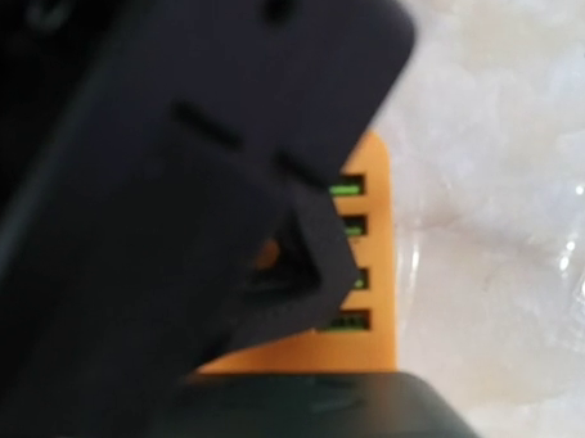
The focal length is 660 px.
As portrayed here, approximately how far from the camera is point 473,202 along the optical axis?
182 millimetres

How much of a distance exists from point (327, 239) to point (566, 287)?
95mm

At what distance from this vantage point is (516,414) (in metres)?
0.18

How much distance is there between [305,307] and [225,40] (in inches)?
3.69

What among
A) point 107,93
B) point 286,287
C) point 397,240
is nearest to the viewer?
point 107,93

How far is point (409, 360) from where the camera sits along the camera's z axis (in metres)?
0.18

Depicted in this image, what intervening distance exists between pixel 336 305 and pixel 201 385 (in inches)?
1.52

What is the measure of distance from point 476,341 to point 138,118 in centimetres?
16.0

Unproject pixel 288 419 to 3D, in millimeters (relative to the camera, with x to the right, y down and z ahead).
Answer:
(-1, 29, 93)

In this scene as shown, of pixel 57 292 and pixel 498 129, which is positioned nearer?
pixel 57 292

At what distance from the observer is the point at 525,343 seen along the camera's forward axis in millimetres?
181

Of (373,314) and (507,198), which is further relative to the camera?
(507,198)

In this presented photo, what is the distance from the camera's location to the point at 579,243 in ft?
0.60

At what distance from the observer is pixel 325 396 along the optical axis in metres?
0.11

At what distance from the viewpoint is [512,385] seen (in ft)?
0.59

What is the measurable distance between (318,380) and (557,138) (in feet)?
0.36

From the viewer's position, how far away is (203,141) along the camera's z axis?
0.04 metres

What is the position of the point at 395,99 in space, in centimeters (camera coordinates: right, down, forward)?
(2.9, -3.4, 18.2)

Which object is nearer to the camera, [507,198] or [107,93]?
[107,93]

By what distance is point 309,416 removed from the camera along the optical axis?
0.309 ft

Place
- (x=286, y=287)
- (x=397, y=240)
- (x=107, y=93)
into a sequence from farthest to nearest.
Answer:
(x=397, y=240) → (x=286, y=287) → (x=107, y=93)

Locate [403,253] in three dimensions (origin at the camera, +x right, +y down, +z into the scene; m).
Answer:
(0.031, 0.010, 0.180)
